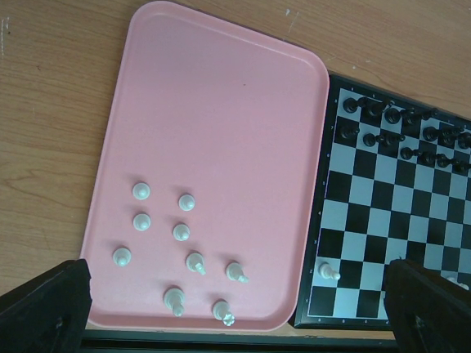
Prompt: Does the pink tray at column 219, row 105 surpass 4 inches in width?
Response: yes

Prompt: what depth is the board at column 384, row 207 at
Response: 15.0 inches

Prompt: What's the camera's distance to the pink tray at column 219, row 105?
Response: 13.0 inches

